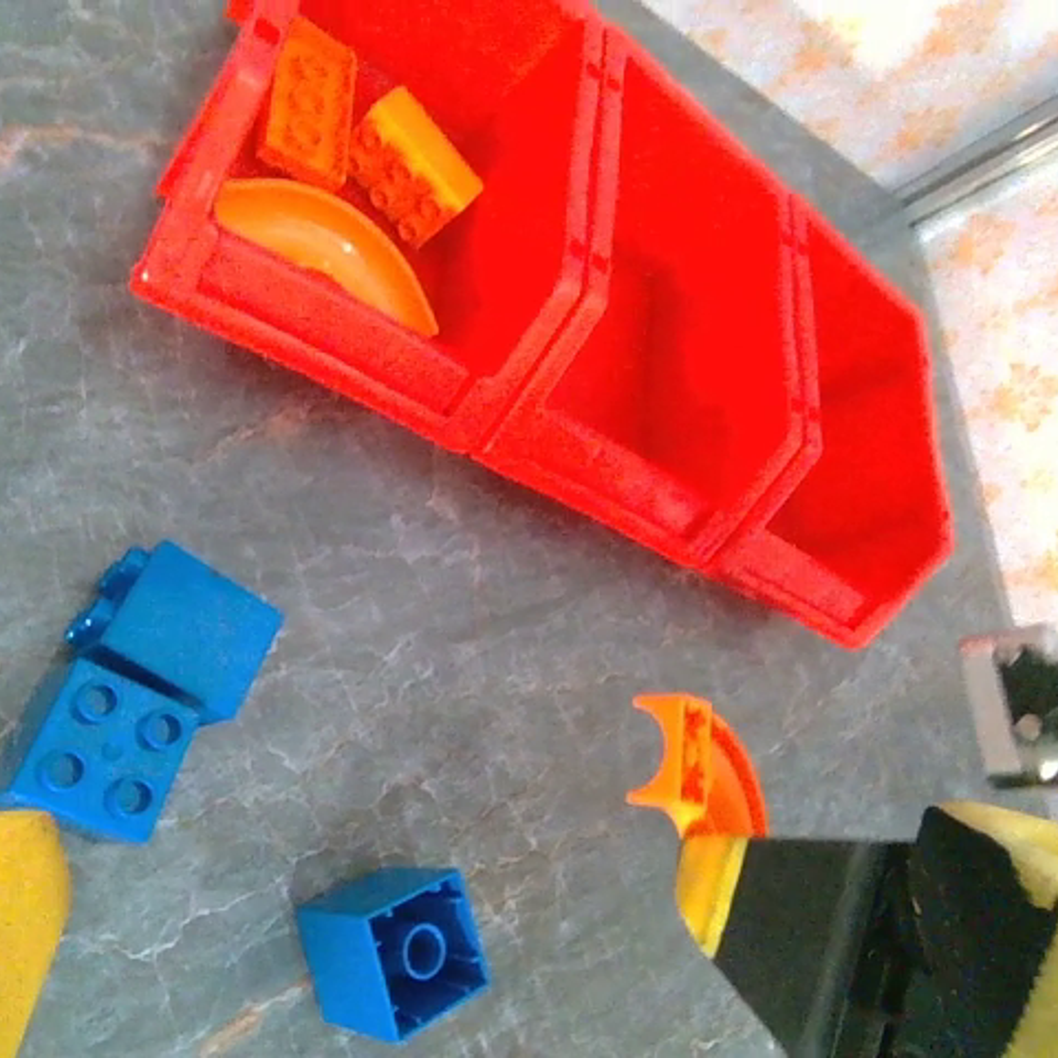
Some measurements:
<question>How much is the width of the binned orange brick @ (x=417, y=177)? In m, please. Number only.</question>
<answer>0.047</answer>
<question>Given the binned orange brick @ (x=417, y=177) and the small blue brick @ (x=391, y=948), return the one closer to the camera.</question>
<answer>small blue brick</answer>
